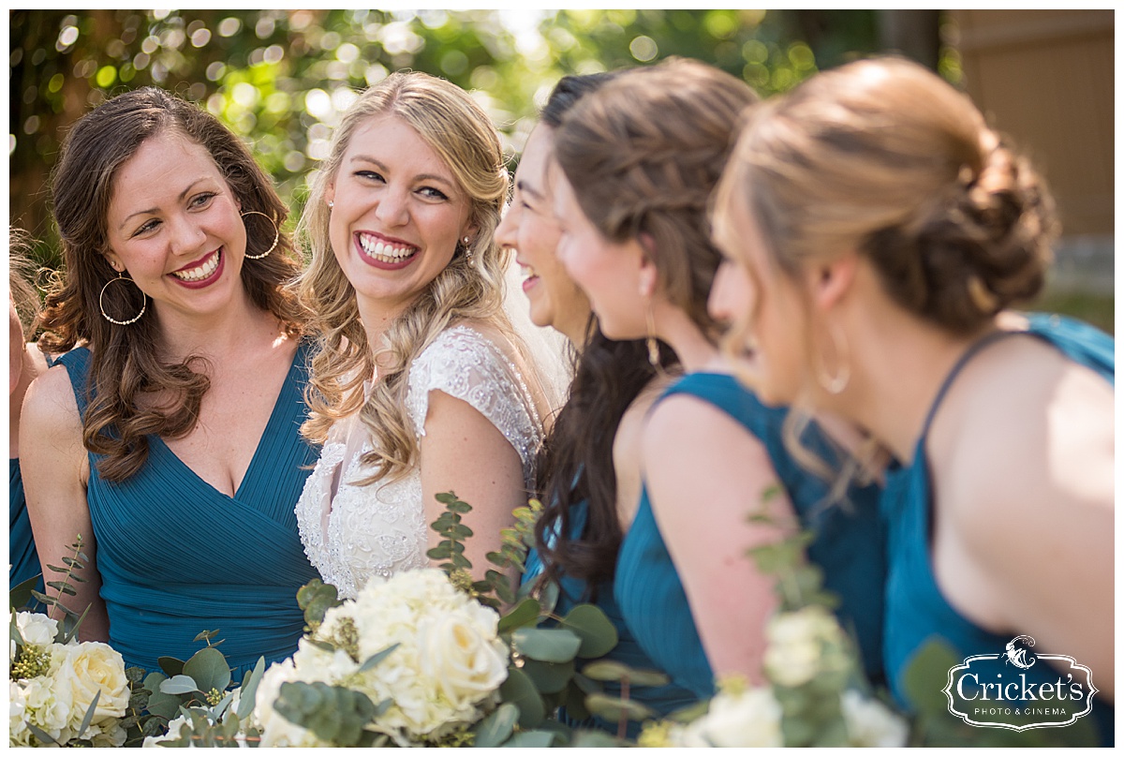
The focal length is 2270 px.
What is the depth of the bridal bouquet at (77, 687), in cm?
188.5
